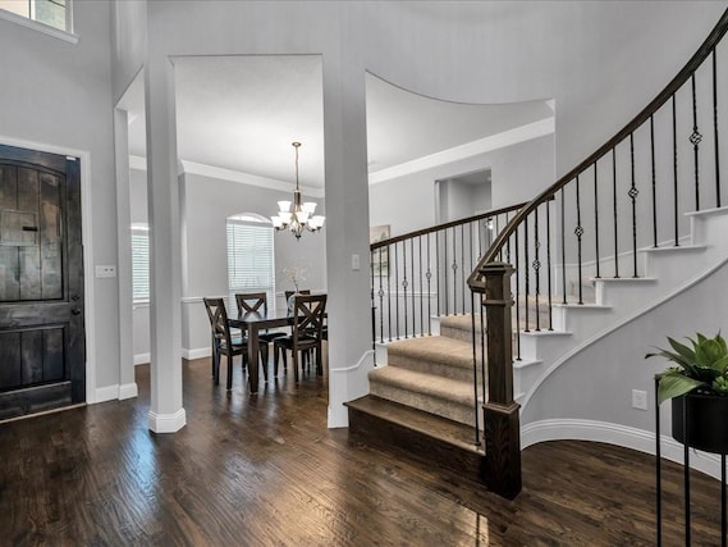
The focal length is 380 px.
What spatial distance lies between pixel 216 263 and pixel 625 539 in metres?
5.64

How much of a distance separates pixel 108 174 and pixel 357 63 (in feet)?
8.93

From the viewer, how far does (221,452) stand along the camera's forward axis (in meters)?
2.58

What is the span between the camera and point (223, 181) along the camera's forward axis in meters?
5.99

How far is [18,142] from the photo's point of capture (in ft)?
10.9

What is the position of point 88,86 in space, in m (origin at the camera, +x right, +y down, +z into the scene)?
(-2.69, -1.82, 3.72)

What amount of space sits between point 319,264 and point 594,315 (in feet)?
17.8

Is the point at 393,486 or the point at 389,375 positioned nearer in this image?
the point at 393,486

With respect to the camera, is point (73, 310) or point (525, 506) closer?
point (525, 506)

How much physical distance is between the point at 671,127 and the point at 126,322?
530cm

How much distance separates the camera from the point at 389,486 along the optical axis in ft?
7.07

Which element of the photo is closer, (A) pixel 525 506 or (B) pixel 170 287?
(A) pixel 525 506

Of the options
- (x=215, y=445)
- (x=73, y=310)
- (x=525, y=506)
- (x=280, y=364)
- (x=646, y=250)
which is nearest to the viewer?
(x=525, y=506)

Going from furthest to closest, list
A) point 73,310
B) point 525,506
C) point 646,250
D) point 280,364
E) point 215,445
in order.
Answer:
1. point 280,364
2. point 73,310
3. point 215,445
4. point 646,250
5. point 525,506

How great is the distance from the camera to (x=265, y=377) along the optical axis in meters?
4.30

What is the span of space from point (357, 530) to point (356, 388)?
1287 millimetres

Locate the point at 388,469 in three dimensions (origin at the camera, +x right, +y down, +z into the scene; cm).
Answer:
(15, 122, 234)

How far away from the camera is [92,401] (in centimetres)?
367

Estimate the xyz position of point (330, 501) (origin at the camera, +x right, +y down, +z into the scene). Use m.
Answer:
(-0.18, 1.22, 2.02)

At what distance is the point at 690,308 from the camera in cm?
224

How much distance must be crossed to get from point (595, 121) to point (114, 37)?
189 inches

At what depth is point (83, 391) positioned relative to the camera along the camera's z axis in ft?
12.0

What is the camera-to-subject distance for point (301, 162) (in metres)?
5.66
